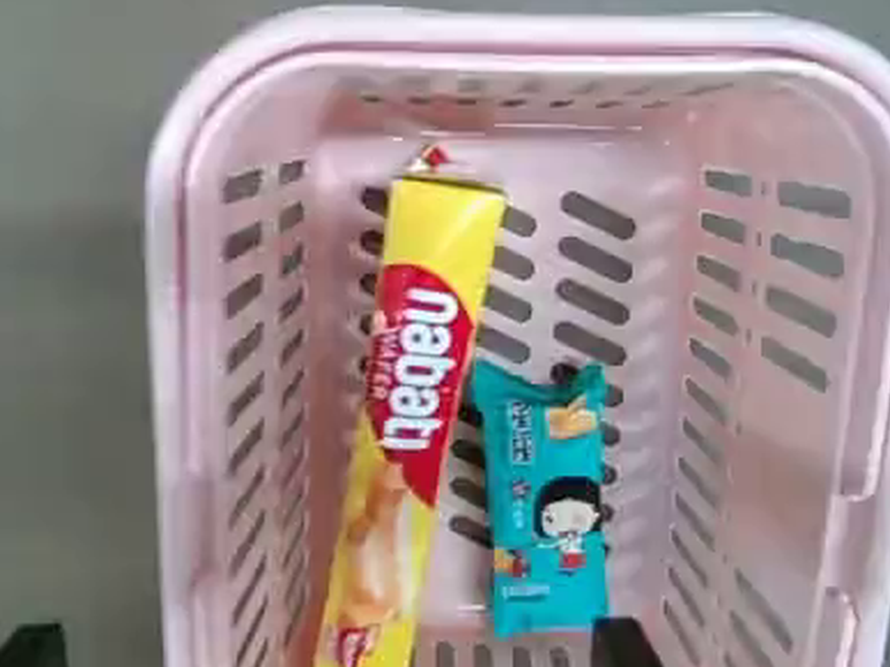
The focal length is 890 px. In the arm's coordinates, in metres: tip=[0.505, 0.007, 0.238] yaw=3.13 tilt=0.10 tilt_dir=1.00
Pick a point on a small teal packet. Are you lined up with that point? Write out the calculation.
Small teal packet: at (548, 497)
Going straight down, the gripper lands at: (385, 395)
Gap right in the picture ≈ 0.062 m
Gap up in the picture ≈ -0.061 m
Picture right, in the arm's axes = (cos(yaw), sin(yaw)) = (cos(3.13), sin(3.13)) = (-1.000, 0.012)
Picture up, in the arm's axes = (-sin(yaw), cos(yaw)) = (-0.012, -1.000)
Move = gap right × picture right + gap up × picture up = 0.062 × (-1.000, 0.012) + (-0.061) × (-0.012, -1.000) = (-0.061, 0.062) m
Target = tip + move = (0.505, 0.007) + (-0.061, 0.062) = (0.444, 0.069) m
Distance to move = √((-0.061)² + 0.062²) = 0.087 m
Lined up (within 0.02 m)? 0.087 ≥ 0.02, so no
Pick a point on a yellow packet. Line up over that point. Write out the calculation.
Yellow packet: at (405, 428)
Going straight down, the gripper lands at: (385, 395)
Gap right in the picture ≈ 0.006 m
Gap up in the picture ≈ -0.011 m
Picture right, in the arm's axes = (cos(yaw), sin(yaw)) = (cos(3.13), sin(3.13)) = (-1.000, 0.012)
Picture up, in the arm's axes = (-sin(yaw), cos(yaw)) = (-0.012, -1.000)
Move = gap right × picture right + gap up × picture up = 0.006 × (-1.000, 0.012) + (-0.011) × (-0.012, -1.000) = (-0.006, 0.011) m
Target = tip + move = (0.505, 0.007) + (-0.006, 0.011) = (0.499, 0.018) m
Distance to move = √((-0.006)² + 0.011²) = 0.013 m
Lined up before moving (within 0.02 m)? 0.013 < 0.02, so yes
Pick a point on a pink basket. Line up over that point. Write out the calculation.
Pink basket: at (189, 447)
Going straight down, the gripper lands at: (385, 395)
Gap right in the picture ≈ -0.049 m
Gap up in the picture ≈ 0.002 m
Picture right, in the arm's axes = (cos(yaw), sin(yaw)) = (cos(3.13), sin(3.13)) = (-1.000, 0.012)
Picture up, in the arm's axes = (-sin(yaw), cos(yaw)) = (-0.012, -1.000)
Move = gap right × picture right + gap up × picture up = -0.049 × (-1.000, 0.012) + 0.002 × (-0.012, -1.000) = (0.049, -0.003) m
Target = tip + move = (0.505, 0.007) + (0.049, -0.003) = (0.554, 0.004) m
Distance to move = √(0.049² + (-0.003)²) = 0.049 m
Lined up before moving (within 0.02 m)? 0.049 ≥ 0.02, so no
